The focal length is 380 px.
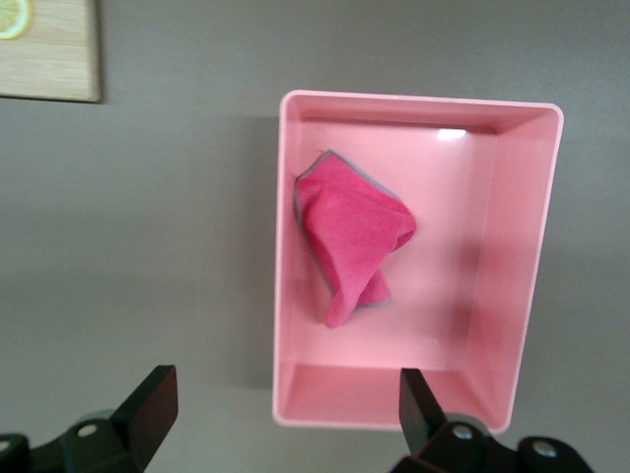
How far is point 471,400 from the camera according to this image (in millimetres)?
430

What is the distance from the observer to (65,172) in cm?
43.0

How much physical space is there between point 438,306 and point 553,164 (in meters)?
0.21

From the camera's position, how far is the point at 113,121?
418mm

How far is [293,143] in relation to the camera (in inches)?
15.20

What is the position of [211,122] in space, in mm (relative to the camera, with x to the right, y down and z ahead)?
(-117, -127, 419)

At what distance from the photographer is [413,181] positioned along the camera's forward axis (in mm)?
430

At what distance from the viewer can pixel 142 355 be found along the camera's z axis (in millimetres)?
478

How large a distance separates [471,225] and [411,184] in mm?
85

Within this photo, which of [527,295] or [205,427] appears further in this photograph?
[205,427]

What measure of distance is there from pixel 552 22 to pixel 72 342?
2.180 ft

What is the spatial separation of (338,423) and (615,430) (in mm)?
392

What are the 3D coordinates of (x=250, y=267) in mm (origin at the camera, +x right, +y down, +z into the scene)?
(-80, 35, 454)

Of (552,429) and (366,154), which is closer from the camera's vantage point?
(366,154)

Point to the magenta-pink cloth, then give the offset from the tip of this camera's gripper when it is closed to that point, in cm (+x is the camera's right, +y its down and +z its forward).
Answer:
(352, 232), offset (4.8, -6.6, 23.2)

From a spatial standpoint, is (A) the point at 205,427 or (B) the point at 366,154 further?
(A) the point at 205,427

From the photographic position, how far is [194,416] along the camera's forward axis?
49.7cm

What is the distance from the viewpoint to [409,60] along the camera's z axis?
0.40m

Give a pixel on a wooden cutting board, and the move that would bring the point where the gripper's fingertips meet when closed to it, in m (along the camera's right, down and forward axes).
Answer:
(49, 59), offset (-0.270, -0.247, 0.232)

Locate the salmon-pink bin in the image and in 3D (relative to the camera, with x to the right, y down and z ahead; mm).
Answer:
(521, 246), at (201, 9, 373)
